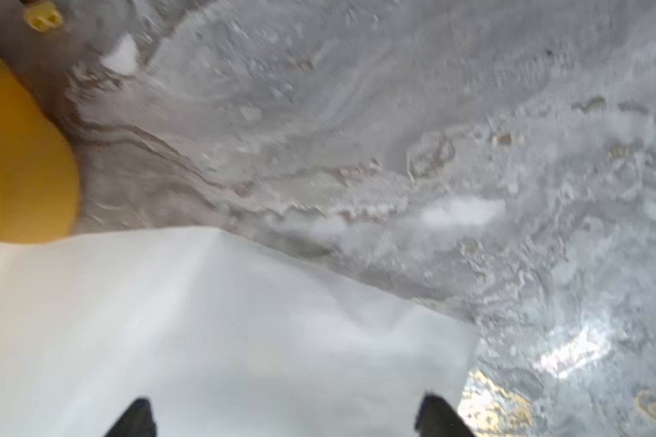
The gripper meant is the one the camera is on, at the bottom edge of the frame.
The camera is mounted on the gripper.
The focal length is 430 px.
Input: Where along the depth axis is the yellow plastic bin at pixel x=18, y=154, counting from the camera?
A) 10 cm
B) 17 cm
C) 30 cm
D) 51 cm
Output: B
Input: Work out whether, in its camera frame, the gripper shifts up or down to point straight at the yellow plastic bin.
A) up
B) down
Output: A
Input: Left or right: where is the yellow plastic bin relative to the jaws?
A) right
B) left
Output: B
